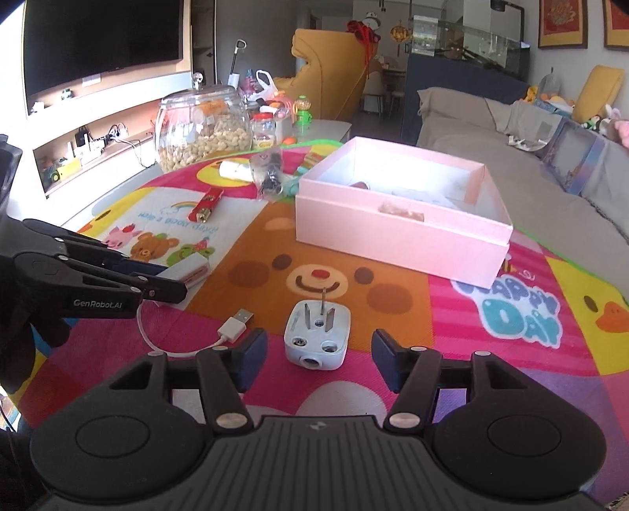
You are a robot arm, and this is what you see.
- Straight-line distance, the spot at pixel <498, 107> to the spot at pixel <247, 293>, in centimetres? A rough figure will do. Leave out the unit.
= 215
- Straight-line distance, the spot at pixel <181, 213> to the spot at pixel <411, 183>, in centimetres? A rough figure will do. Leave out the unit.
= 32
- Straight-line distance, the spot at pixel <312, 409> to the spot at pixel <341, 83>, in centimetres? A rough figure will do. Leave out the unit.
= 215
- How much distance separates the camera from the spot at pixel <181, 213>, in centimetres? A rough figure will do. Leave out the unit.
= 34
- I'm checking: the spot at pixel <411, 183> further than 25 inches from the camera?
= no
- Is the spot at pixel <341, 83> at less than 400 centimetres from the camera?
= yes
